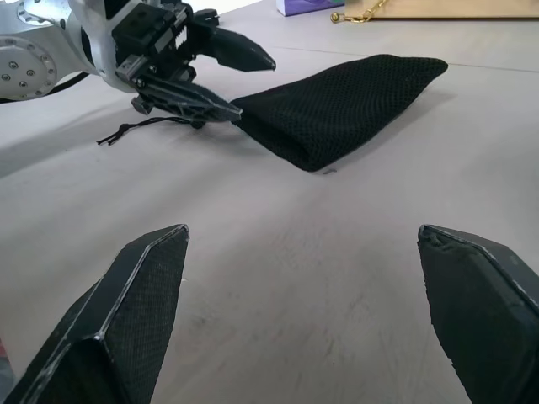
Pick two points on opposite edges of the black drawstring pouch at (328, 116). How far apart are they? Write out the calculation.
Actual span ≈ 13.8 cm
Edges: (257, 141), (429, 83)
Apparent span = √((429 − 257)² + (141 − 83)²) = 182 px
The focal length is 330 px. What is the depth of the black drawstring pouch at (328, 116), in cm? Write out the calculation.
Depth = focal length × actual span / apparent span = 330 × 13.8 / 182 = 25.0 cm
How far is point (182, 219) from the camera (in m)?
0.187
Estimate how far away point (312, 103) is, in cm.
25.1
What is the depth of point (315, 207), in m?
0.176
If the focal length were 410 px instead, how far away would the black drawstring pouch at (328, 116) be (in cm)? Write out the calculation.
Depth = focal length × actual span / apparent span = 410 × 13.8 / 182 = 31.1 cm
